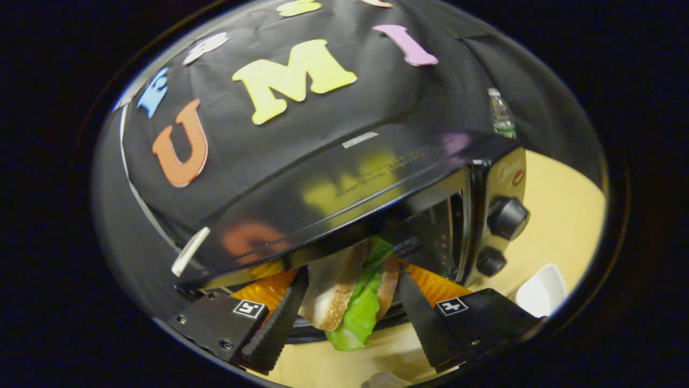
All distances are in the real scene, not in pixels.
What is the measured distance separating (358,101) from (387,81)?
138mm

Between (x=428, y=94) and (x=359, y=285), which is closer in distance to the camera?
(x=359, y=285)

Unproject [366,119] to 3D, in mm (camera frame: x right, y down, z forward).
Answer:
(64, -276, 479)

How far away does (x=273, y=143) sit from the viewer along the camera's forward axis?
18.41 inches

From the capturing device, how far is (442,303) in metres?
0.064

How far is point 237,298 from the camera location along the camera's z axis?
6.9 cm

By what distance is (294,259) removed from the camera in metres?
0.080

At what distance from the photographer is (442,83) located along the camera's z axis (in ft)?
1.416

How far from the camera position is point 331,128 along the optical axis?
1.582 ft

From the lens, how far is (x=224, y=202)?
50.5cm

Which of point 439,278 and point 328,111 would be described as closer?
point 439,278

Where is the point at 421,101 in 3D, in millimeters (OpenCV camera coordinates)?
(260, -376, 462)

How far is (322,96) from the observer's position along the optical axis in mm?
440

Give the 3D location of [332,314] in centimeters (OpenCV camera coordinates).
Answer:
(-1.0, 9.5, 9.7)

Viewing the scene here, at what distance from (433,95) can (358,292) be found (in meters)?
0.680

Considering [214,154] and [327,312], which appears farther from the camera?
[214,154]

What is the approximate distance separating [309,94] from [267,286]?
1.811 ft

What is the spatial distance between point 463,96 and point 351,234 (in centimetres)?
78.1

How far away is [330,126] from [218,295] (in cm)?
51.9

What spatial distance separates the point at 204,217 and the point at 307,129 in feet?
1.799

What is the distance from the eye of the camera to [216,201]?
498 mm
